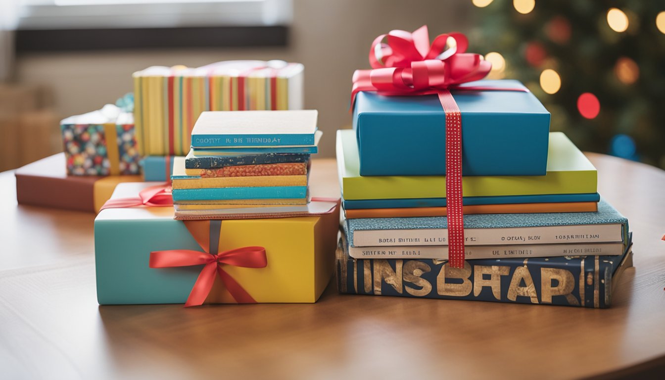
Going straight from the gift box at (206, 238) to the lime green book at (407, 187) covers 18 cm.
Looking through the camera, the light blue book at (493, 229) is about 88 cm away.
The blue book at (487, 279) sits 88 cm from the camera.
